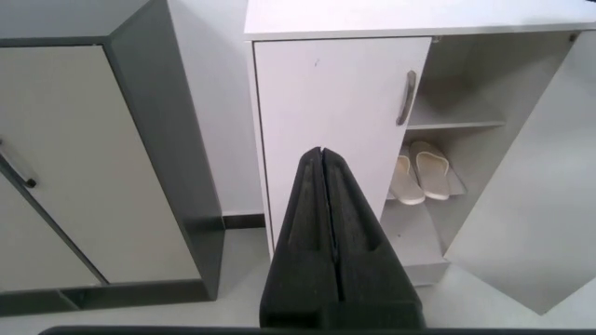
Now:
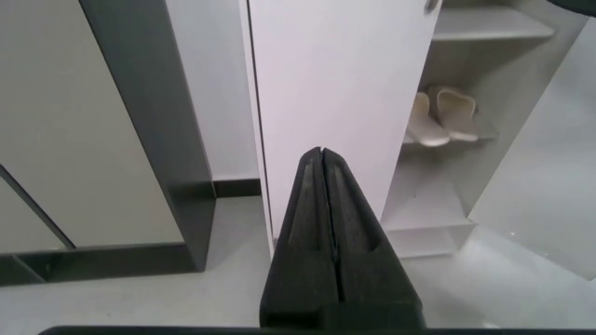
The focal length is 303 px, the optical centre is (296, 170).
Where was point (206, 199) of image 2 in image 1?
[216, 230]
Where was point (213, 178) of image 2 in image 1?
[223, 213]
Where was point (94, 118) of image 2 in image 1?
[135, 193]
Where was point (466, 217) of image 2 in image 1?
[442, 256]
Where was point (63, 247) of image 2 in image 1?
[99, 283]
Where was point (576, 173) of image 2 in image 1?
[526, 232]
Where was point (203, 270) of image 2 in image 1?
[216, 298]
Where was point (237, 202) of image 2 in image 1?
[244, 233]
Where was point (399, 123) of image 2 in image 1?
[380, 193]
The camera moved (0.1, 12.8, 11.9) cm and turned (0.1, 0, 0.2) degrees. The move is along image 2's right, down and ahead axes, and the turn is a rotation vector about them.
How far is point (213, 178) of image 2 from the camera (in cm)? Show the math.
Match in image 1: (223, 213)
Lens distortion: small
Corrected for the turn = (223, 213) rotated by (-0.1, 0, -0.2) degrees = (223, 214)
Shift in y = 214 - 178 = 36 px
Pixels from centre = 214 - 170 = 44 px
Depth = (focal length * move down - pixels from centre * move ahead) / shift = (303 * 12.8 - 44 * 11.9) / 36 = (3878.4 - 523.6) / 36 = 3354.8 / 36 = 93.2 cm
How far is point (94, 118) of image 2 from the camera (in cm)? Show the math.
Match in image 1: (135, 193)
Lens distortion: small
Corrected for the turn = (135, 193) rotated by (-0.1, 0, -0.2) degrees = (135, 194)
Shift in y = 194 - 118 = 76 px
Pixels from centre = 194 - 170 = 24 px
Depth = (focal length * move down - pixels from centre * move ahead) / shift = (303 * 12.8 - 24 * 11.9) / 76 = (3878.4 - 285.6) / 76 = 3592.8 / 76 = 47.3 cm
